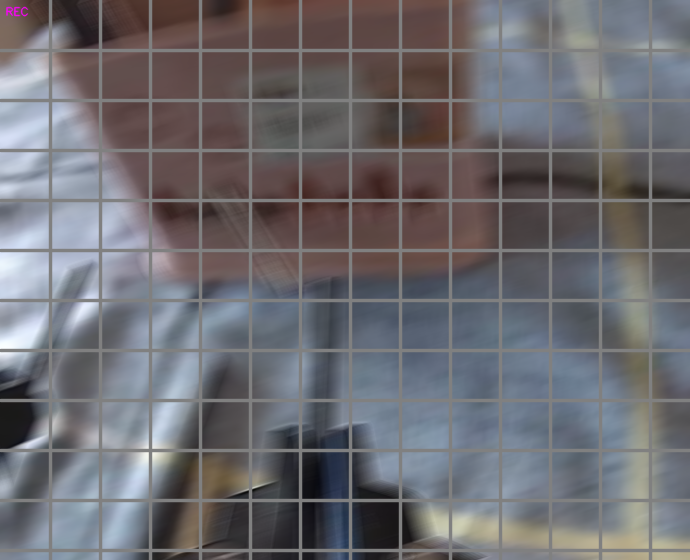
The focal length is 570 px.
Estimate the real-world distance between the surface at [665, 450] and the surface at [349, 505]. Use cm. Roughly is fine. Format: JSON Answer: {"result_cm": 12}
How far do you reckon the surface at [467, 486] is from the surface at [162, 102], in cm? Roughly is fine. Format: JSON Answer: {"result_cm": 15}
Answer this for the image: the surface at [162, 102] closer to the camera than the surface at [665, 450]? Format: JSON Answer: {"result": false}
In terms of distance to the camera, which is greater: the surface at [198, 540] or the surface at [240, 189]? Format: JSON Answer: {"result": "surface at [240, 189]"}
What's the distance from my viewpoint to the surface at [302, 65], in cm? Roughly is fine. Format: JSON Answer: {"result_cm": 16}
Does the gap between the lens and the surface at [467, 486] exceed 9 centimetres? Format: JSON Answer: {"result": true}
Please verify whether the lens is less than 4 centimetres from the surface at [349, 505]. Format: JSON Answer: {"result": false}
